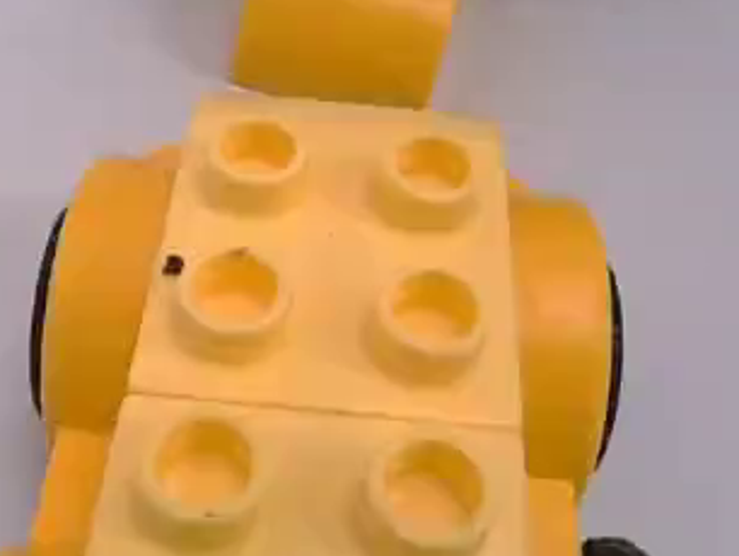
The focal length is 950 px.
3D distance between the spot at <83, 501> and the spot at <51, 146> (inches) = 3
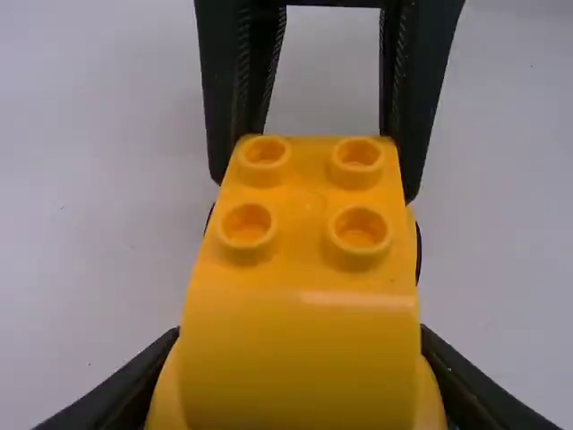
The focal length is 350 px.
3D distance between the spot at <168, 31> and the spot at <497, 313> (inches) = 10
